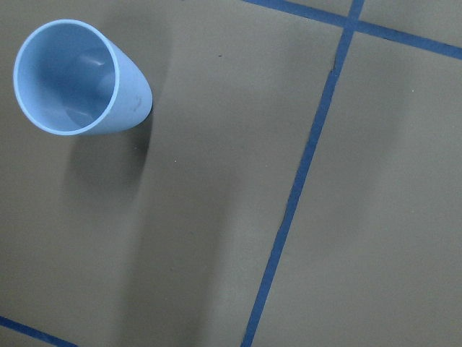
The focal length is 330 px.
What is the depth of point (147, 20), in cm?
32.6
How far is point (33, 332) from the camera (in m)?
0.36
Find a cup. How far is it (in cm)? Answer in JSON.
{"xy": [79, 87], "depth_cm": 30.3}
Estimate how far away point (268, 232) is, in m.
0.33
